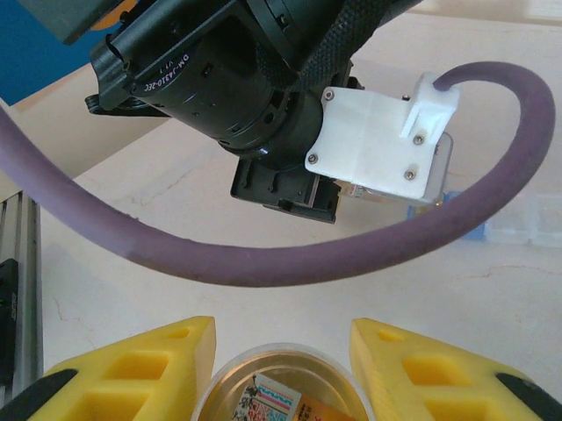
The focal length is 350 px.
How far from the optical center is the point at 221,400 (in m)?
0.082

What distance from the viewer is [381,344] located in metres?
0.074

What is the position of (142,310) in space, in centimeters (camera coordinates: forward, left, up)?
(33.7, 13.4, -9.8)

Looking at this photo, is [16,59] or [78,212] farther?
[16,59]

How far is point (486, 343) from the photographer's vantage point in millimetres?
220

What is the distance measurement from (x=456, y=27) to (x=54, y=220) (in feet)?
2.184

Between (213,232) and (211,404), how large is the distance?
0.997 ft

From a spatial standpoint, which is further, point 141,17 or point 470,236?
point 470,236

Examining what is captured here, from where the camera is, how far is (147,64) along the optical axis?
13.4cm

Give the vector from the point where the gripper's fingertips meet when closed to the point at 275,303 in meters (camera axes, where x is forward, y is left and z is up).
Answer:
(0.199, 0.005, -0.046)

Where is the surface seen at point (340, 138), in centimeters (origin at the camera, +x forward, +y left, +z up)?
(19.3, -3.4, 4.1)

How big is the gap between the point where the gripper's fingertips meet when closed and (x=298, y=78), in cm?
9.8

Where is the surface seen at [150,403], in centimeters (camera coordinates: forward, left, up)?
(5.5, 2.1, -3.1)

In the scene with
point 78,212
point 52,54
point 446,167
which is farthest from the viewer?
point 52,54

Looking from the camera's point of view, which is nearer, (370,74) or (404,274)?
(404,274)

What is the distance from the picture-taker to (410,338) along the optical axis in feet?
0.253

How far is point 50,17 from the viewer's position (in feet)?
0.397

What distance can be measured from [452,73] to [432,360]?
0.429ft

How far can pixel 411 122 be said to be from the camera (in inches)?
6.97

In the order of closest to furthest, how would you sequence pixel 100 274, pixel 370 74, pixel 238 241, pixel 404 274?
1. pixel 404 274
2. pixel 238 241
3. pixel 100 274
4. pixel 370 74

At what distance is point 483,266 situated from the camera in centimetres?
25.5

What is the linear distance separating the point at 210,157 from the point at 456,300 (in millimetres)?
360

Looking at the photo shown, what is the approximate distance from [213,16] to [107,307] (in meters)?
0.327

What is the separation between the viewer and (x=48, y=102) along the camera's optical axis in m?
0.577

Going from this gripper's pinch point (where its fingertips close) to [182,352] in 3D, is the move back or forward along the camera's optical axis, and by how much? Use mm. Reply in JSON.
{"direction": "back", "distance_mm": 23}

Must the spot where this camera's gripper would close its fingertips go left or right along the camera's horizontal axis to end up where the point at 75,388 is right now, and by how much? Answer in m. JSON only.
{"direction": "left", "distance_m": 0.036}

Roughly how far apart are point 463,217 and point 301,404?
5.4cm
